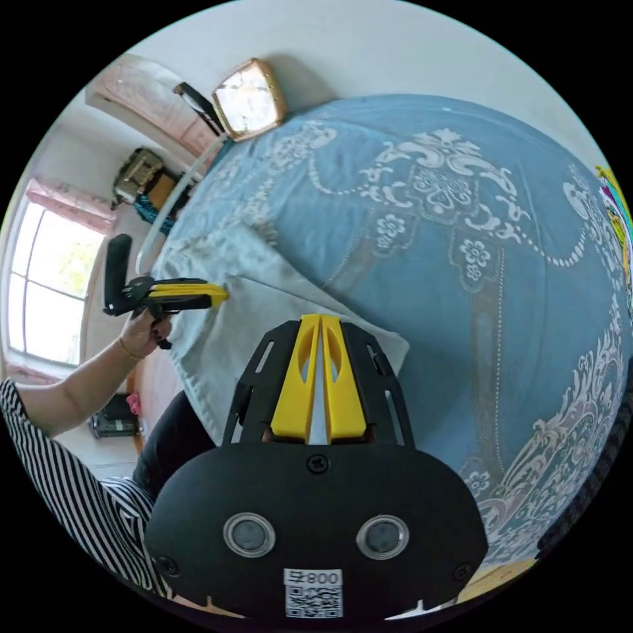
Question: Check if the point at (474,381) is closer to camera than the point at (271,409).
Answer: No

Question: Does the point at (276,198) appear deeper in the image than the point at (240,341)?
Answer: Yes

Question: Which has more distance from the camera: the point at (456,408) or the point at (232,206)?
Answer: The point at (232,206)

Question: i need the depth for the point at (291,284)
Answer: ~23 centimeters

